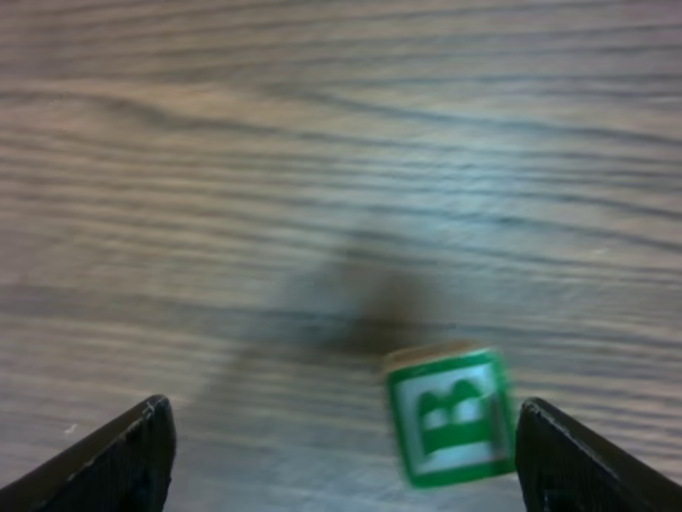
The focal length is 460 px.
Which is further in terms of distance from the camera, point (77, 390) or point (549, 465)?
point (77, 390)

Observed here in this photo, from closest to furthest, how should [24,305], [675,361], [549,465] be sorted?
[549,465] < [675,361] < [24,305]

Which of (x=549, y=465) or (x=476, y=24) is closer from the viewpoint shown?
(x=549, y=465)

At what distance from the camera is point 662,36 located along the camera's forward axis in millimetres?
141

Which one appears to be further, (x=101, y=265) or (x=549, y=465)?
(x=101, y=265)

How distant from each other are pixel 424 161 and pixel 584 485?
100mm

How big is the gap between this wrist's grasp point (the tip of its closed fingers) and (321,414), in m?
0.05

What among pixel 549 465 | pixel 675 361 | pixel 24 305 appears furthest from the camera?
pixel 24 305

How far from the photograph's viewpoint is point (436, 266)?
14.3cm

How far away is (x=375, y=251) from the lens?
0.14 metres

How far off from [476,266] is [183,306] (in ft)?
0.31

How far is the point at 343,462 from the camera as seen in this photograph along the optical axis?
0.14 m

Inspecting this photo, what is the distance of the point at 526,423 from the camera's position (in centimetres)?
9.1

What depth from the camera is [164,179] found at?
15.3 cm

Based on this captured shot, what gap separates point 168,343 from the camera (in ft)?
0.49

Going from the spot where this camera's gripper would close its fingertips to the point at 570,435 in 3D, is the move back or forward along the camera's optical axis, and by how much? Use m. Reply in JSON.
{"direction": "back", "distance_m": 0.021}

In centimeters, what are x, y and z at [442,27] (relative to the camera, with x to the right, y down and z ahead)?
(3.3, -7.3, 14.7)

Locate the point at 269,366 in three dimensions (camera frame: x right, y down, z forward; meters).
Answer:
(-0.023, 0.035, 0.146)

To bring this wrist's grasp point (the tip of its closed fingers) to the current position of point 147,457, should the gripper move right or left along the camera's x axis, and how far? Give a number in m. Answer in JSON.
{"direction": "left", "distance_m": 0.035}

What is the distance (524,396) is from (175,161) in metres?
0.13

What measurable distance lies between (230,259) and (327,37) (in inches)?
3.12

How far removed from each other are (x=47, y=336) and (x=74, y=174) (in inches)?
2.18

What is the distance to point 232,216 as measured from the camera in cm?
15.0

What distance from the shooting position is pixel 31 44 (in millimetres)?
161

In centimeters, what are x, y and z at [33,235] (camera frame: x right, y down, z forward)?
(-10.5, -0.7, 15.6)

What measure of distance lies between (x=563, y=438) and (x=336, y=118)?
0.11 metres

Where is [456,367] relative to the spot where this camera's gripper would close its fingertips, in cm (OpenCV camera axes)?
(2.8, -0.8, 1.6)
